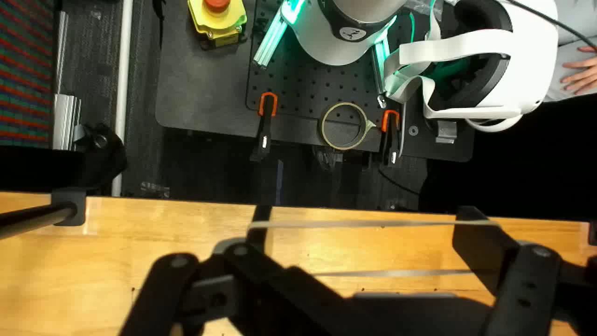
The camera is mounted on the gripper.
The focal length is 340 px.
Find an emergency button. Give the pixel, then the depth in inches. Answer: (218, 23), 21.1 inches
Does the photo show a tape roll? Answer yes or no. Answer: Yes
